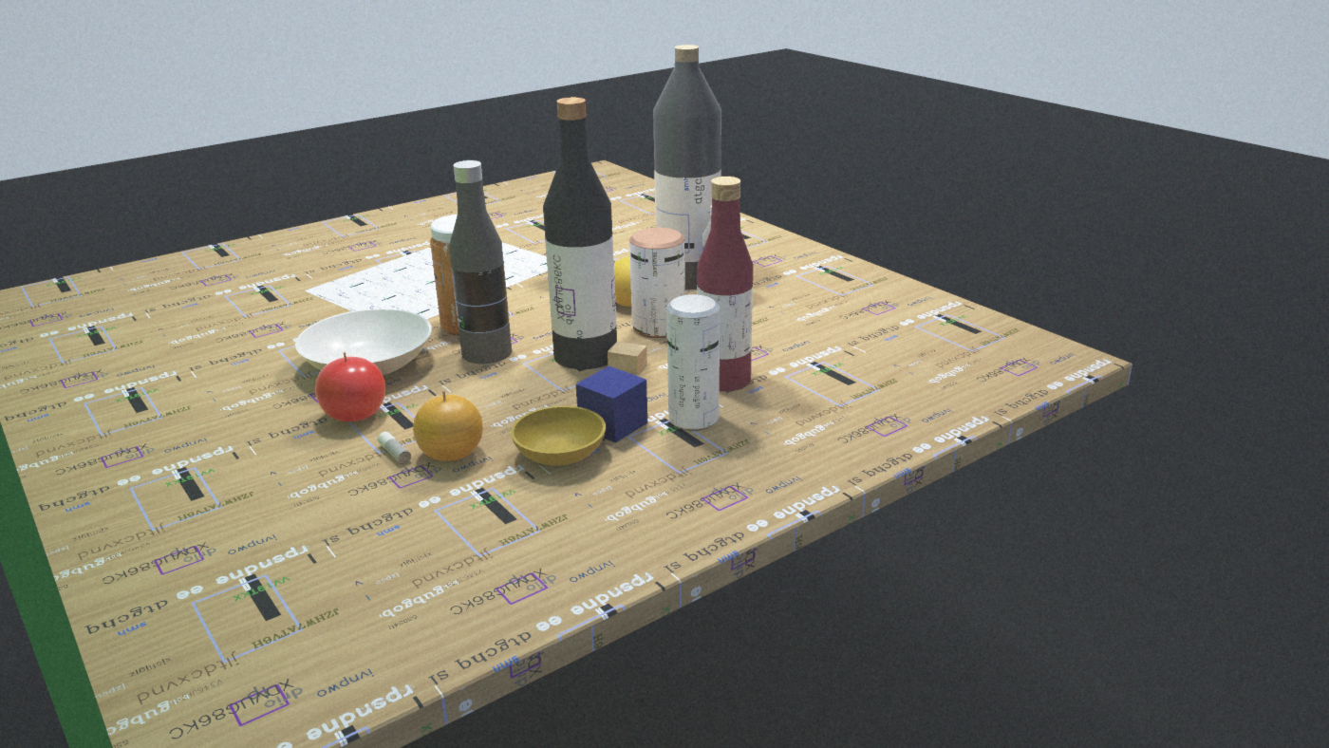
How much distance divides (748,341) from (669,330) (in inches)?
5.32

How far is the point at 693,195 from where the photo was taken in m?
1.39

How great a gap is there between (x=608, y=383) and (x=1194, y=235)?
347.1 centimetres

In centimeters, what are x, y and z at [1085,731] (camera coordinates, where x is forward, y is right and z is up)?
(179.9, 70.6, -59.9)

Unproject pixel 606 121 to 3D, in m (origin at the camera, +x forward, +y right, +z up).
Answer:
(5.582, -0.304, 1.316)

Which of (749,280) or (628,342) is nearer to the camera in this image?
(749,280)

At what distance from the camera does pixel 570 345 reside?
1.23 m

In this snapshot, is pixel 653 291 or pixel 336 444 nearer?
pixel 336 444

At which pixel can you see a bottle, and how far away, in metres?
(579, 250), 1.176 metres

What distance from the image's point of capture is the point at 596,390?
108.6 centimetres

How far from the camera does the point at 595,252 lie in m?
1.18

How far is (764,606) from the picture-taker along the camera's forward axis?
210.2 centimetres

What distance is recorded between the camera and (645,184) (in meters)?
1.88

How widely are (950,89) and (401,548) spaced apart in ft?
18.83

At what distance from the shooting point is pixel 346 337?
1297mm

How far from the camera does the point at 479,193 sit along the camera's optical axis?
1189 millimetres

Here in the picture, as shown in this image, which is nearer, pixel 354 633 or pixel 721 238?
pixel 354 633

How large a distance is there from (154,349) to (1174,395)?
2490 mm
